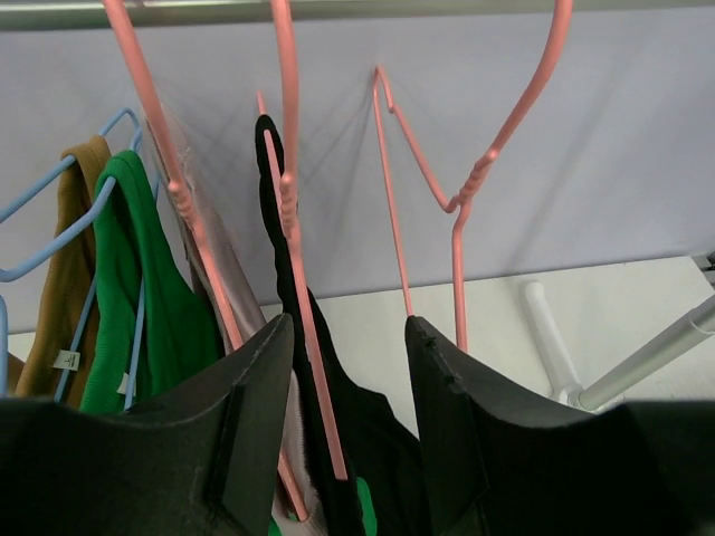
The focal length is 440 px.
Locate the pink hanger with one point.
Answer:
[293,212]

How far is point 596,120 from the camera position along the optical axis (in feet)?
1.420

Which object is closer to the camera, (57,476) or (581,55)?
(57,476)

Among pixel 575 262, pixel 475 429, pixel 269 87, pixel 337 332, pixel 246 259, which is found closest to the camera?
pixel 475 429

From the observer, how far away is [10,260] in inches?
18.35

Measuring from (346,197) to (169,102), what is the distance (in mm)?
196

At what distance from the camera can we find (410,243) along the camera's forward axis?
22.16 inches

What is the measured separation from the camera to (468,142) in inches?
16.99

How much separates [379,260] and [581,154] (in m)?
0.268

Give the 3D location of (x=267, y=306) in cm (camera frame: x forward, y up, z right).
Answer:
(62.3, -4.9, -13.1)

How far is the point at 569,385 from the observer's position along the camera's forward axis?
547 millimetres

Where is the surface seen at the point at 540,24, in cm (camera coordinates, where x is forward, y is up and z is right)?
(33.9, 19.5, 14.2)

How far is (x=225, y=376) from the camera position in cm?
9.2

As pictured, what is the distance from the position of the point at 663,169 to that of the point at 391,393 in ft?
1.407

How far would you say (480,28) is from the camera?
0.334 metres

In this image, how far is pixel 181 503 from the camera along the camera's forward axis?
2.38 inches

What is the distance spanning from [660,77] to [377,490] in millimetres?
498

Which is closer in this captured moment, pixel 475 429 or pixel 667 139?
pixel 475 429
